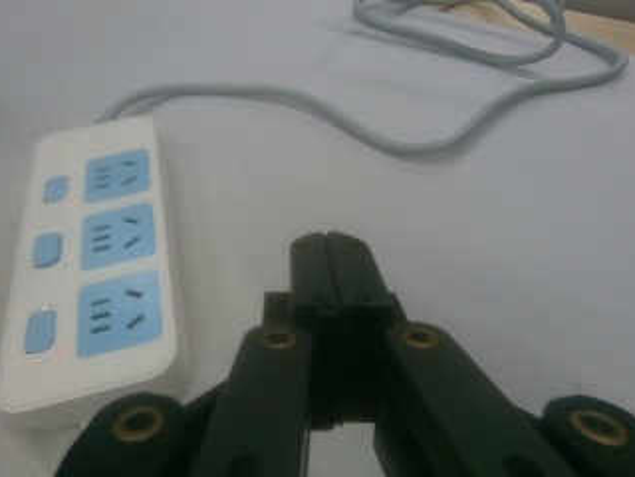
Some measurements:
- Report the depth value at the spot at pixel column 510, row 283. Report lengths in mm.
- 221mm
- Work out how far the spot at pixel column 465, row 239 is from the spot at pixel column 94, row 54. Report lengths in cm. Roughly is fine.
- 32cm
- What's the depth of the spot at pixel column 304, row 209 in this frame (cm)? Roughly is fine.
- 25cm
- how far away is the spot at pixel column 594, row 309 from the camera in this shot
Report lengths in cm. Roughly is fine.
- 21cm
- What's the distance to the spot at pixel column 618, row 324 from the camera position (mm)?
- 209mm
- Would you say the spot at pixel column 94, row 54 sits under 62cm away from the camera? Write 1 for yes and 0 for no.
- 1
